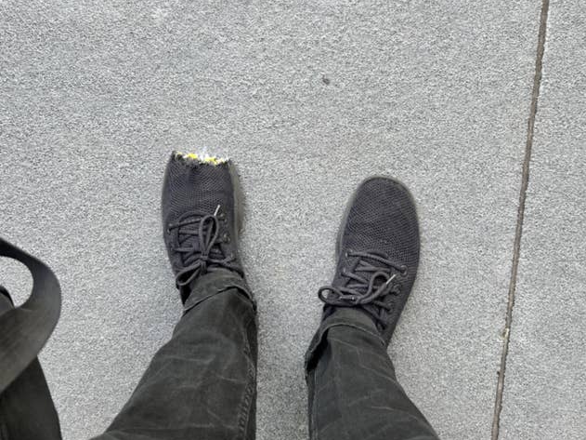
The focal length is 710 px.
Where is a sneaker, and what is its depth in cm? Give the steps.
Position in the image: (376, 253)
Endpoints: (382, 339), (387, 177)
Size in the image = √((387 − 382)² + (339 − 177)²) = 162 px
Actual size ≈ 21.5 cm
Distance from the camera = focal length × actual size / size in the image = 710 × 21.5 / 162 = 94.2 cm
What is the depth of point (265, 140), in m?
0.94
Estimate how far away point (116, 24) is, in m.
0.94
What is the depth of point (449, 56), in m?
0.93
